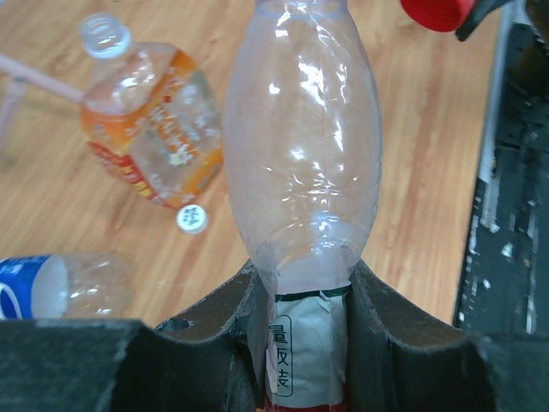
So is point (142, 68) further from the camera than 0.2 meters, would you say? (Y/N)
Y
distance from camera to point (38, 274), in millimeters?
Approximately 347 millimeters.
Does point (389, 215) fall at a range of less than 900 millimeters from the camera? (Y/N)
Y
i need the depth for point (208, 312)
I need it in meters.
0.084 meters.
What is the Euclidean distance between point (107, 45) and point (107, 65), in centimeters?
Roughly 1.7 centimeters.
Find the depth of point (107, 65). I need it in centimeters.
The depth is 28.1 centimeters.
